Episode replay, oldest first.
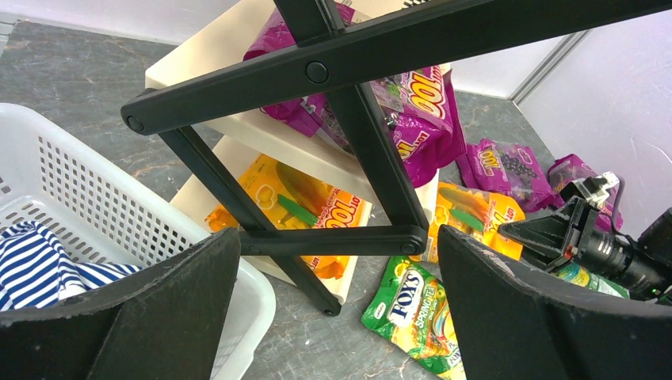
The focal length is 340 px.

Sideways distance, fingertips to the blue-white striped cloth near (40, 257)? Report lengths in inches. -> 10.7 in left.
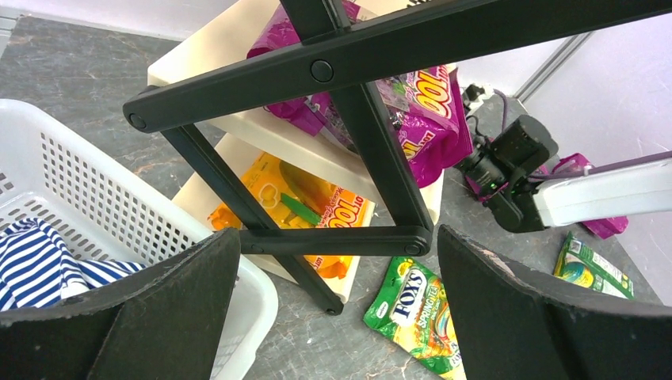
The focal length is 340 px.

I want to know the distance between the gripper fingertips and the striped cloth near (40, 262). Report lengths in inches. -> 12.3 in.
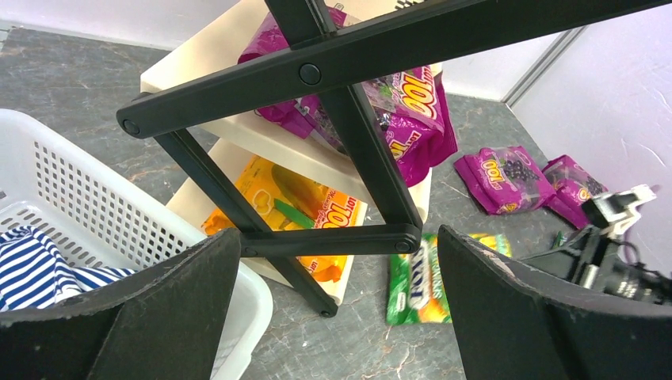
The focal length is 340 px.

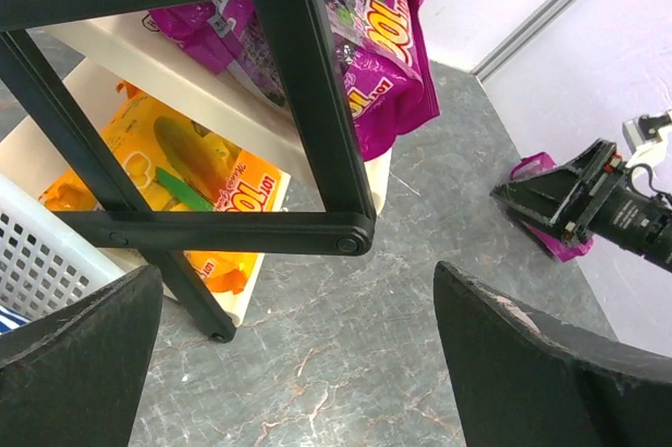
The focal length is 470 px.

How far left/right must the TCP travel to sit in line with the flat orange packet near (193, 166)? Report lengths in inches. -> 3.4 in left.
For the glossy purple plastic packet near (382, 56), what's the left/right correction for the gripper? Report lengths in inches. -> 1.6 in right.
